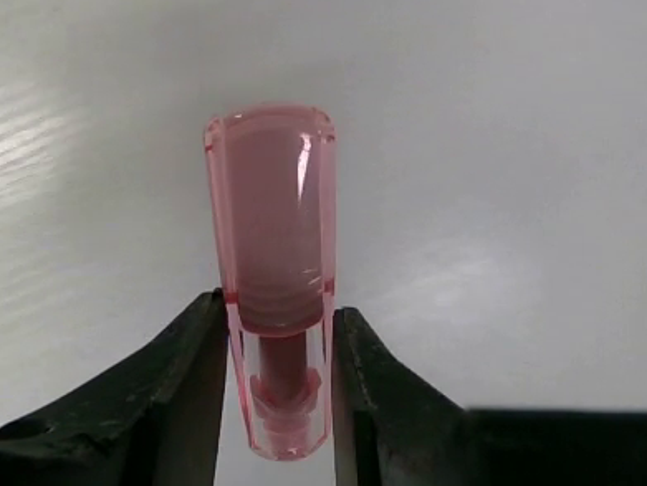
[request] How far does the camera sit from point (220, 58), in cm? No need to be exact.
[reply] The depth is 23 cm.
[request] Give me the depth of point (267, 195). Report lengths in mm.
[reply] 137 mm or so.
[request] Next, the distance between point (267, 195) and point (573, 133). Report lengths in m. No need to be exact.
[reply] About 0.19 m, straight-line.
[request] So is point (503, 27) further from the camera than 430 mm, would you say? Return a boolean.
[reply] False
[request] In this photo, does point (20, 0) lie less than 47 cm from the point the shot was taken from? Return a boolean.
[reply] True
